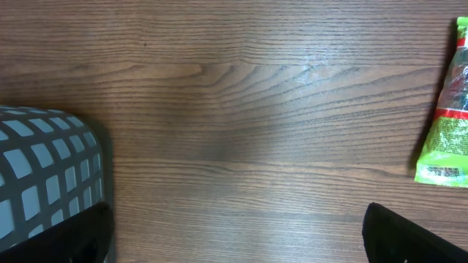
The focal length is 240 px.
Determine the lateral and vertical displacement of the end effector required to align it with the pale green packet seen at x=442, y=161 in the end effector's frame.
0.237 m right / 0.076 m down

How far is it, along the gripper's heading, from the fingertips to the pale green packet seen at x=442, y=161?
0.156 m

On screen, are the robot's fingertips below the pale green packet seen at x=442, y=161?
yes

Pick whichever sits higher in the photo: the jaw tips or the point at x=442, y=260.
the jaw tips

